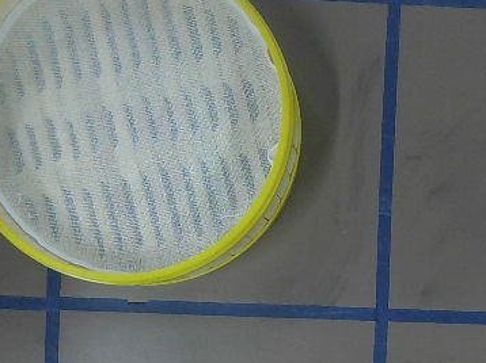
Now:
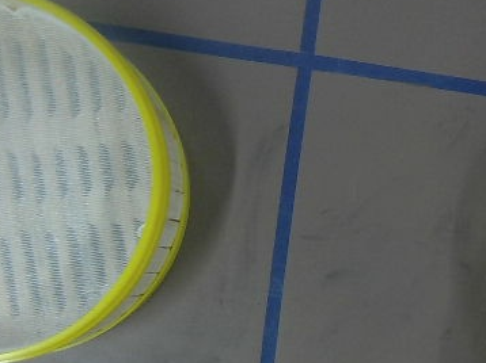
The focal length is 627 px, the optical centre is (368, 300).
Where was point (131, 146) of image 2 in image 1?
[252, 82]
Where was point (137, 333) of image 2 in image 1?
[264, 258]
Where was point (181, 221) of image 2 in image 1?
[297, 150]
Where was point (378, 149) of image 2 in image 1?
[467, 71]
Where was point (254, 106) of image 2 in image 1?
[352, 41]
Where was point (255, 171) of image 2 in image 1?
[358, 100]
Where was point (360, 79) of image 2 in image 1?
[446, 8]
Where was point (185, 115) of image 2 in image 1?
[291, 56]
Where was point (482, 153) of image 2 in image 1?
out of view
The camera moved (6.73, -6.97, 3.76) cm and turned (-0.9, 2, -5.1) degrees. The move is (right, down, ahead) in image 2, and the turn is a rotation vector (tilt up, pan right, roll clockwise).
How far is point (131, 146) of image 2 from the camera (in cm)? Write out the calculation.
In image 1: (252, 82)
Lens distortion: small
Without the rotation = (252, 82) rotated by (0.9, -2, 5.1) degrees = (249, 59)
Disparity in x = 249 - 131 = 118 px
Pixels from centre = 249 - 368 = -119 px
Depth = (focal length × move right - pixels from centre × move ahead) / disparity = (627 × 6.73 - (-119) × 3.76) / 118 = (4219.71 - (-447.44)) / 118 = 4667.15 / 118 = 39.6 cm
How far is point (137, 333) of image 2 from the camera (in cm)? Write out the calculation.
In image 1: (264, 258)
Lens distortion: small
Without the rotation = (264, 258) rotated by (0.9, -2, 5.1) degrees = (246, 238)
Disparity in x = 246 - 137 = 109 px
Pixels from centre = 246 - 368 = -122 px
Depth = (focal length × move right - pixels from centre × move ahead) / disparity = (627 × 6.73 - (-122) × 3.76) / 109 = (4219.71 - (-458.72)) / 109 = 4678.43 / 109 = 42.9 cm
